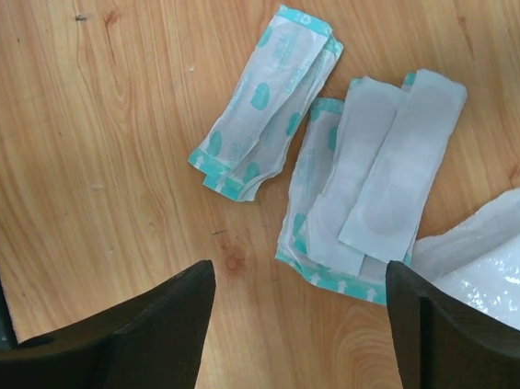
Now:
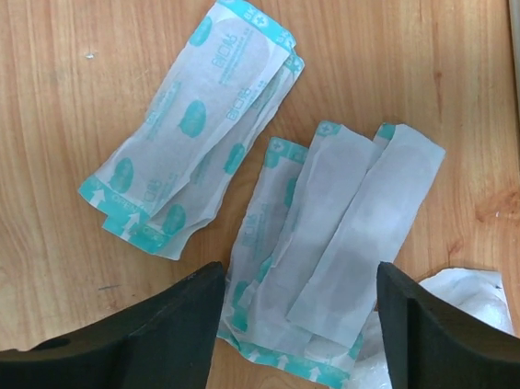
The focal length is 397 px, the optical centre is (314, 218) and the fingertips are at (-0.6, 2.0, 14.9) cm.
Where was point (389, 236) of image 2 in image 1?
[423, 163]
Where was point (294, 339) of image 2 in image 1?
[349, 261]
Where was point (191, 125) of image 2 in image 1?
[259, 101]
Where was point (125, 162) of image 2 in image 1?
[216, 133]
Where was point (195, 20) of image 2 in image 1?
[259, 29]
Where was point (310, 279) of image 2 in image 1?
[355, 206]
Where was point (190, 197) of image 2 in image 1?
[261, 155]
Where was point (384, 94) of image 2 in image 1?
[414, 46]
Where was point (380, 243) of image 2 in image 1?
[415, 169]
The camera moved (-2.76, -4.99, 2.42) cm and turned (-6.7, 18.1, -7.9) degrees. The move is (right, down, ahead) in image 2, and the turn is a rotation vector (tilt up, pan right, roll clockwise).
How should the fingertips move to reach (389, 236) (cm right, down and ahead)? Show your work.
Match in image 1: (423, 163)
Lens distortion: small
Without the rotation = (423, 163) rotated by (6.7, -18.1, 7.9) degrees = (306, 124)
Shift in y = 124 - 236 = -112 px
Pixels from centre = 124 - 218 = -94 px
Depth = (focal length * move down - pixels from centre * move ahead) / shift = (397 * (-4.99) - (-94) * 2.42) / (-112) = (-1981.03 - (-227.48)) / (-112) = -1753.55 / (-112) = 15.7 cm
Right of the camera = (x - centre x) * depth / focal length = (389 - 314) * 15.7 / 397 = 3.0 cm
Down from the camera = (y - centre y) * depth / focal length = (236 - 218) * 15.7 / 397 = 0.7 cm
Offset = (right, down, depth) - fingertips = (3.0, 0.7, 15.7) - (-0.6, 2.0, 14.9) = (3.6, -1.3, 0.8) cm
Between the fingers? maybe
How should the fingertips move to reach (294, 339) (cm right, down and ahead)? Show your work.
Match in image 1: (349, 261)
Lens distortion: small
Without the rotation = (349, 261) rotated by (6.7, -18.1, 7.9) degrees = (219, 210)
Shift in y = 210 - 339 = -129 px
Pixels from centre = 210 - 218 = -8 px
Depth = (focal length * move down - pixels from centre * move ahead) / shift = (397 * (-4.99) - (-8) * 2.42) / (-129) = (-1981.03 - (-19.36)) / (-129) = -1961.67 / (-129) = 15.2 cm
Right of the camera = (x - centre x) * depth / focal length = (294 - 314) * 15.2 / 397 = -0.8 cm
Down from the camera = (y - centre y) * depth / focal length = (339 - 218) * 15.2 / 397 = 4.6 cm
Offset = (right, down, depth) - fingertips = (-0.8, 4.6, 15.2) - (-0.6, 2.0, 14.9) = (-0.2, 2.6, 0.3) cm
Between the fingers? no
